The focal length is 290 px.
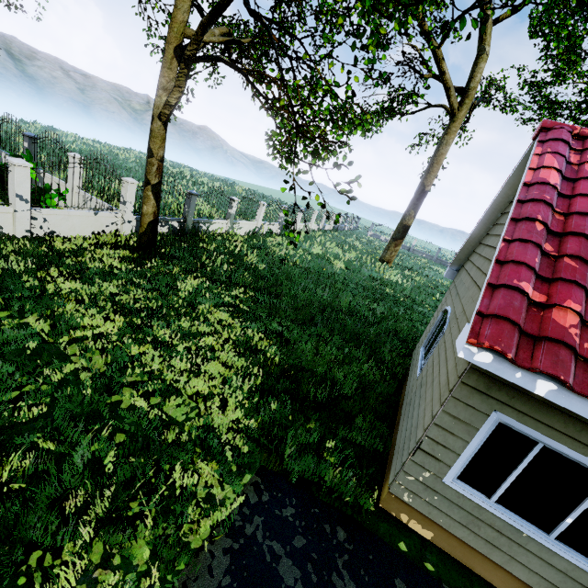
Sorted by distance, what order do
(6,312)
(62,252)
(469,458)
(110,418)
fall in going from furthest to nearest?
(62,252)
(6,312)
(110,418)
(469,458)

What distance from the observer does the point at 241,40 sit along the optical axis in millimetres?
8648

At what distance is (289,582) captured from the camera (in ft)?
11.6

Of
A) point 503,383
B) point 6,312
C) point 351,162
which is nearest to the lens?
point 503,383

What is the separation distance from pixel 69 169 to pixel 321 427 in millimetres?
14163

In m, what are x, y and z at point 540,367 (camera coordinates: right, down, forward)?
(2.58, 0.77, 3.08)

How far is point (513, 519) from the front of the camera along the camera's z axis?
400 cm

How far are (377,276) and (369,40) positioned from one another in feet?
56.7

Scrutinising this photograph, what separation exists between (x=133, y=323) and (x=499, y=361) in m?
6.94

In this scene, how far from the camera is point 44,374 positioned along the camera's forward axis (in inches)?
192

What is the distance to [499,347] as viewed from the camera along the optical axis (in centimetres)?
318

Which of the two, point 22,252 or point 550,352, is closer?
point 550,352

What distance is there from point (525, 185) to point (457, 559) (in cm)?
582

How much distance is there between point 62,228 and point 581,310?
1298 centimetres

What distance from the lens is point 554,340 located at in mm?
3217

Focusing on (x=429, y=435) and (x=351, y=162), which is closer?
(x=429, y=435)

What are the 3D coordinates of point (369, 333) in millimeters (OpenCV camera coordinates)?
(2562, 1320, 9938)

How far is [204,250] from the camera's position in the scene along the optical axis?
1326 cm

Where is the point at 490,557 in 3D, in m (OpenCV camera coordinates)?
(2.82, 3.78, 4.23)

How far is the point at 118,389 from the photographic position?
5355mm

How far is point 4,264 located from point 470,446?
10.2 m

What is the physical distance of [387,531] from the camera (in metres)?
4.74

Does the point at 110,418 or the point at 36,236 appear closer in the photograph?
the point at 110,418
